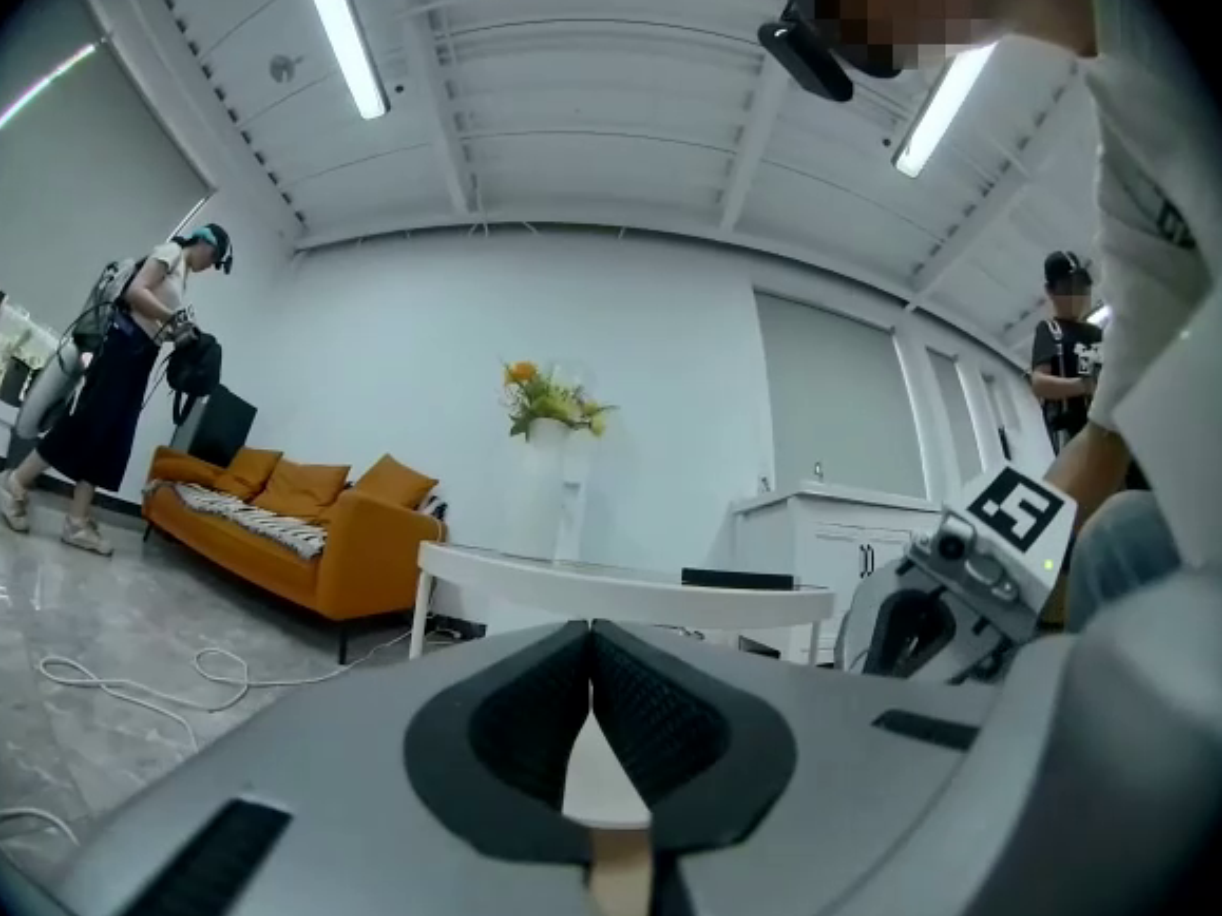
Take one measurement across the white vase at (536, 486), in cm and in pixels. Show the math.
Real size ≈ 8.5 cm
Edge pixels: (513, 484), (563, 490)
Size in pixels = √((563 - 513)² + (490 - 484)²) = 50 px
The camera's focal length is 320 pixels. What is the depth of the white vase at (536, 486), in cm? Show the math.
Distance from the camera = focal length · real size / size in pixels = 320 · 8.5 / 50 = 54.4 cm
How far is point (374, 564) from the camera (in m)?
0.930
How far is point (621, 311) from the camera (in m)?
1.861
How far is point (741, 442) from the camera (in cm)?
160.4
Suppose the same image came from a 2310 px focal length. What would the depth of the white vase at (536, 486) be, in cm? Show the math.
Distance from the camera = focal length · real size / size in pixels = 2310 · 8.5 / 50 = 392.7 cm
